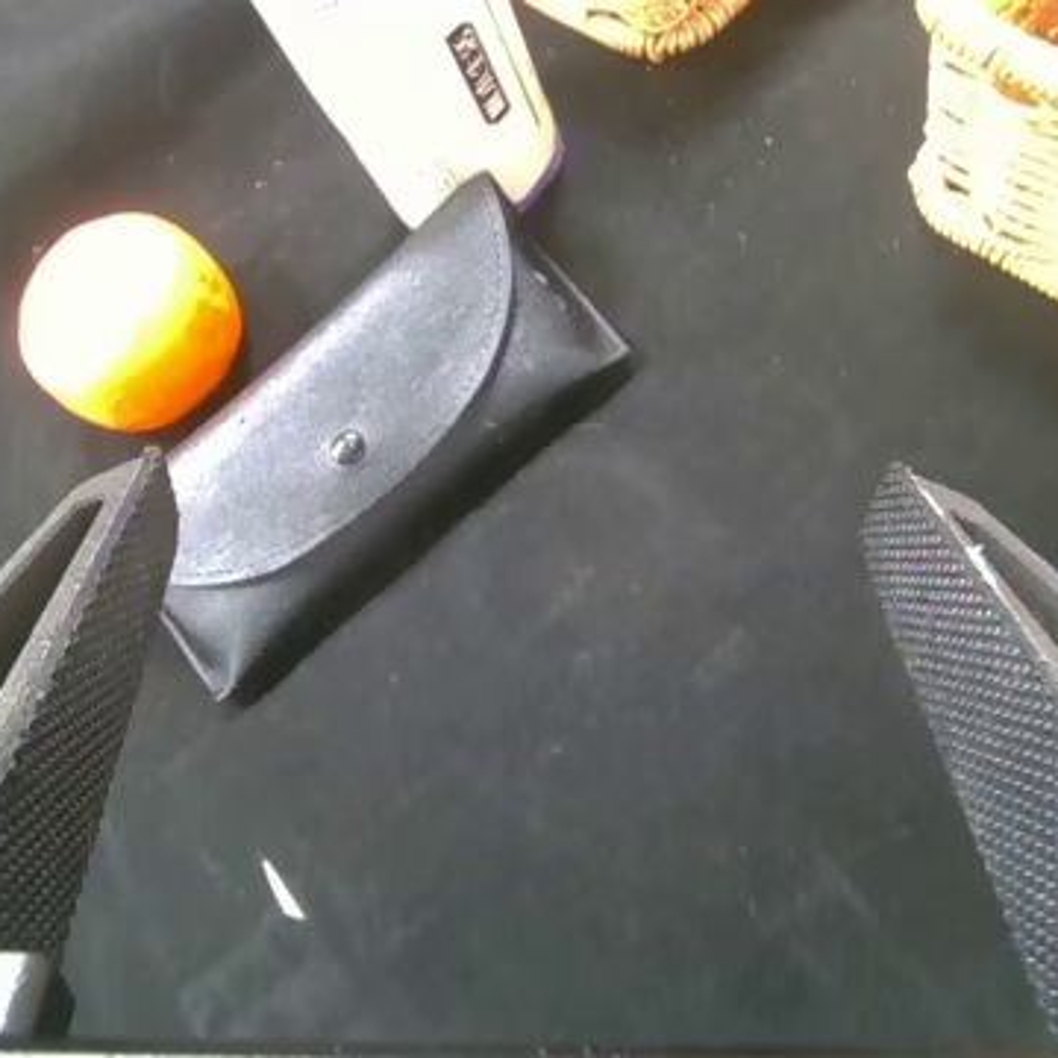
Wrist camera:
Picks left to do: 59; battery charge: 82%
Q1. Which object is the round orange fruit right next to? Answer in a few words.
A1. The black pouch

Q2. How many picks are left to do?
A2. There are 59 picks left to do.

Q3. What gripper opening do I need for the orange located at column 130, row 315?
A3. 0.074 meters

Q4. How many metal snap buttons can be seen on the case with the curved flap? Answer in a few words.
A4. One snap button

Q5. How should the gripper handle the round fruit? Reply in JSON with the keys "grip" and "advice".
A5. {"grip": "gentle", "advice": "Close the jaws slowly around its middle and avoid squeezing hard, so it isn't bruised and doesn't roll away."}

